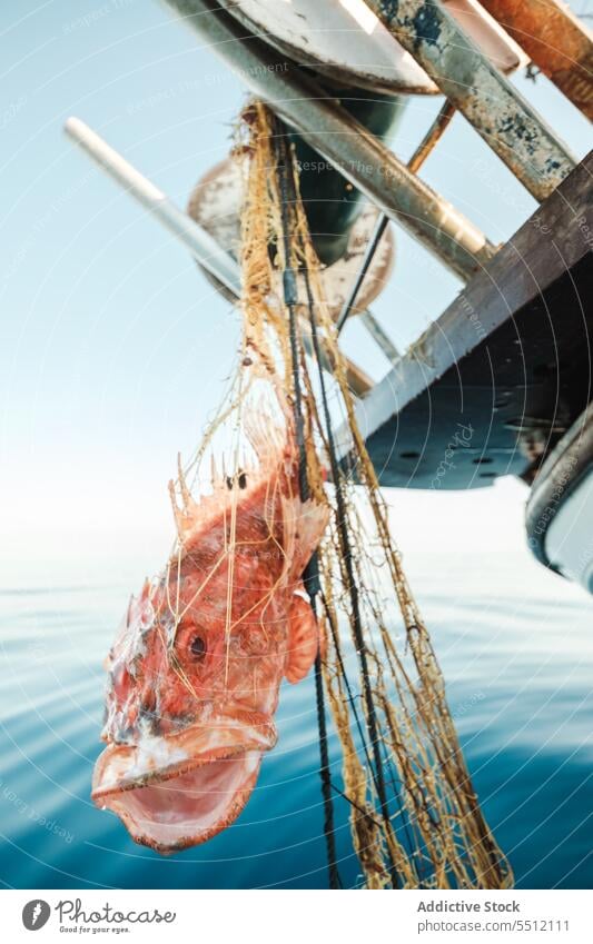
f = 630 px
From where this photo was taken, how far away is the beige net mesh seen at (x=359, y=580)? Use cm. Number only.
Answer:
55.8
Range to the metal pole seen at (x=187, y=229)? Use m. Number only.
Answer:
0.899
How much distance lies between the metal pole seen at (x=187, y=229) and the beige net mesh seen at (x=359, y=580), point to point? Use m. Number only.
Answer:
0.595
